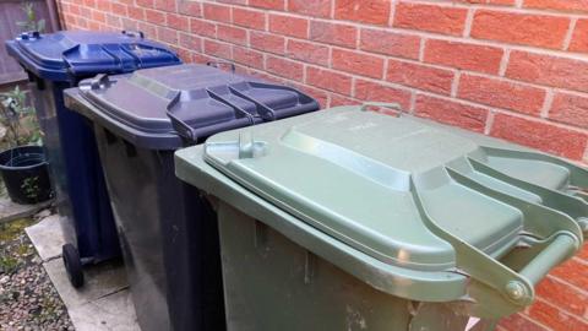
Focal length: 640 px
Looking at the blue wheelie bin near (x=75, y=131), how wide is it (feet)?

1.8 ft

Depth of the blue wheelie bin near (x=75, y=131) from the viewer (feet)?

7.5 ft

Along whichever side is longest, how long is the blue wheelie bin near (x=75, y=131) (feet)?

3.0 ft

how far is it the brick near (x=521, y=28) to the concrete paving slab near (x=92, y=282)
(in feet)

6.3 ft

